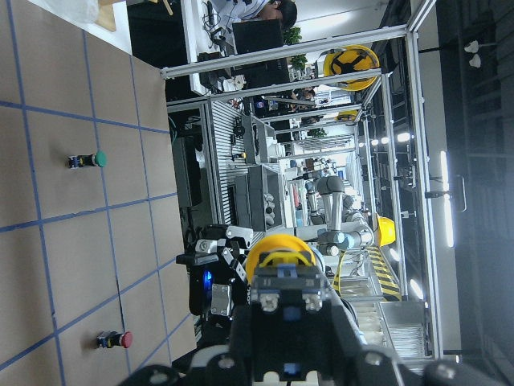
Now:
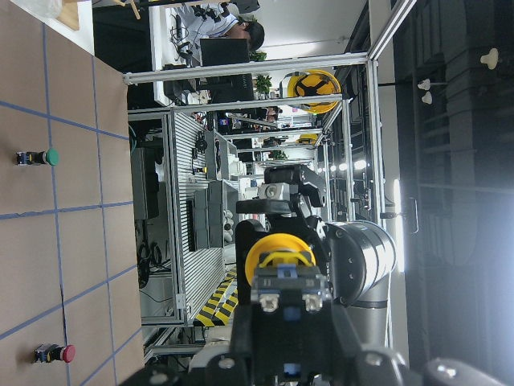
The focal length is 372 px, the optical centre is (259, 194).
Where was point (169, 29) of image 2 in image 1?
[201, 16]
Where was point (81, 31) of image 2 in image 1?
[118, 32]
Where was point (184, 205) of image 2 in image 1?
[225, 191]
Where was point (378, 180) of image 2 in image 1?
[422, 157]
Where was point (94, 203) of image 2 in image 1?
[141, 198]
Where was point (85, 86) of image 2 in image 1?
[125, 86]
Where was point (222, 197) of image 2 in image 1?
[262, 181]
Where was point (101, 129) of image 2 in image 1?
[143, 126]
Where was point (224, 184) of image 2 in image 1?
[263, 169]
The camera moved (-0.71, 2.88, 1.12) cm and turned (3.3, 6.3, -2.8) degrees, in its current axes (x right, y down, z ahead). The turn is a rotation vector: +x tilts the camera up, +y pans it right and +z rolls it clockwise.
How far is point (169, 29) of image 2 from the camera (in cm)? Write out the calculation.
Same point in image 1: (201, 16)
Lens distortion: small
Without the rotation = (201, 16) rotated by (-3.3, -6.3, 2.8) degrees = (169, 35)
Shift in y = 35 - 29 = 6 px, too small to triangulate
Estimated depth ≈ 225.7 cm
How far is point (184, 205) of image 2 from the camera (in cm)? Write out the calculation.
Same point in image 1: (225, 191)
Lens distortion: small
Without the rotation = (225, 191) rotated by (-3.3, -6.3, 2.8) degrees = (183, 210)
Shift in y = 210 - 205 = 5 px, too small to triangulate
Estimated depth ≈ 212.0 cm
